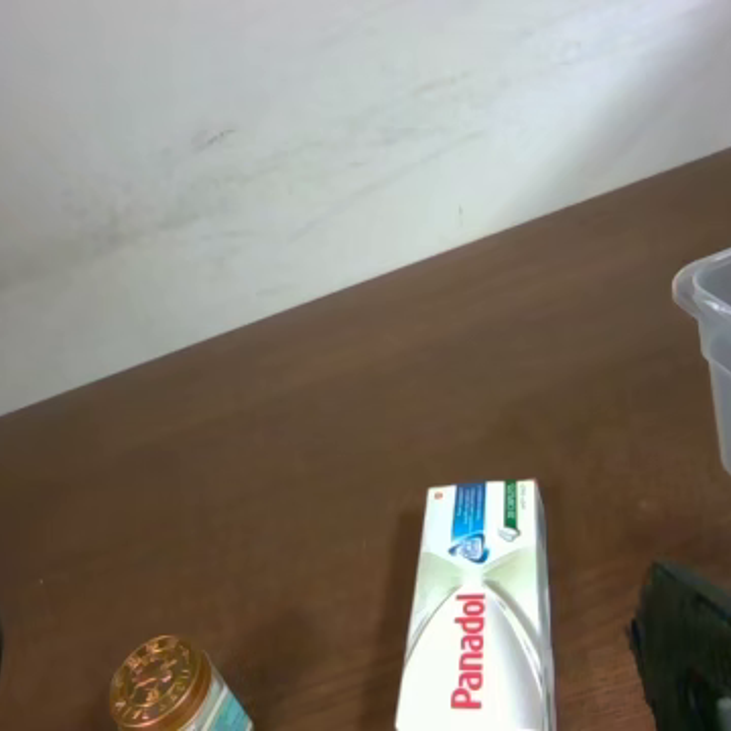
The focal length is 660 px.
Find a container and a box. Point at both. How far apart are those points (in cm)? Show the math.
Container: pixel (169, 693), depth ≈ 22.9 cm
Box: pixel (476, 669), depth ≈ 23.3 cm
Gap across the image ≈ 10.8 cm
Depth gap = 23.3 - 22.9 = 0.4 cm
Straight-line distance = sqrt(gap across the image^2 + depth gap^2) = sqrt(10.8^2 + 0.4^2) = 10.8 cm
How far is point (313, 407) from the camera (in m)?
0.471
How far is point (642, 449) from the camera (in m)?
0.329
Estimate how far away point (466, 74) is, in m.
0.555
